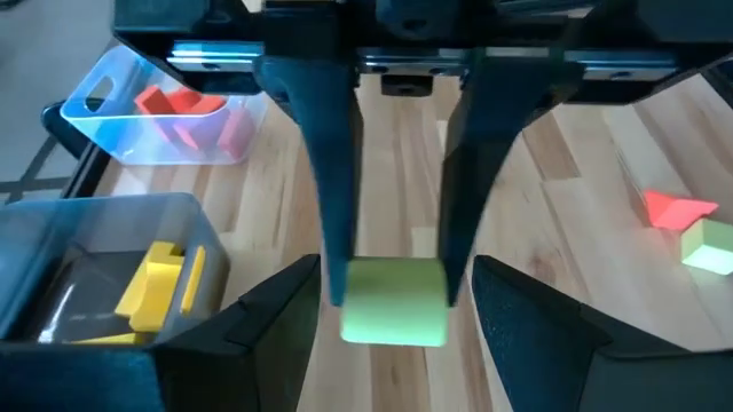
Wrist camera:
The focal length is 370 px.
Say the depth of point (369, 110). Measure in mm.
455 mm

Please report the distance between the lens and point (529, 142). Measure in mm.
398 mm

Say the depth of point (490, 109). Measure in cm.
10.7 cm

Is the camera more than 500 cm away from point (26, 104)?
no

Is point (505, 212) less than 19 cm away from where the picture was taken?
no

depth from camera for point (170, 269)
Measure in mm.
319 mm

